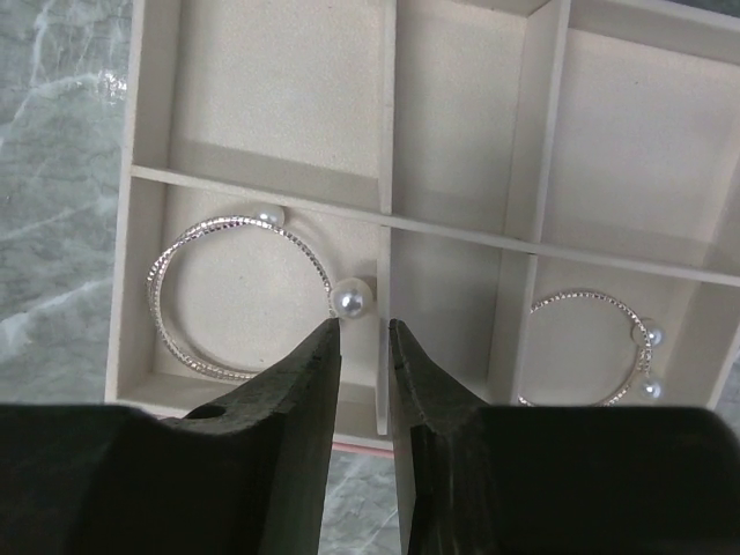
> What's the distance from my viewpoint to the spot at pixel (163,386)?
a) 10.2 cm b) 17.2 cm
b
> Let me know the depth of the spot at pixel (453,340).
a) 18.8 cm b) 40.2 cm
a
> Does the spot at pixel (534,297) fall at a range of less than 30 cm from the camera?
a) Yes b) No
a
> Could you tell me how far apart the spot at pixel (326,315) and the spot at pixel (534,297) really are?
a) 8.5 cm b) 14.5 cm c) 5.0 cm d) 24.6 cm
a
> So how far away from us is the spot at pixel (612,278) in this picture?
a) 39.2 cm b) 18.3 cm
b
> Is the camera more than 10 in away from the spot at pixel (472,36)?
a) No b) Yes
a
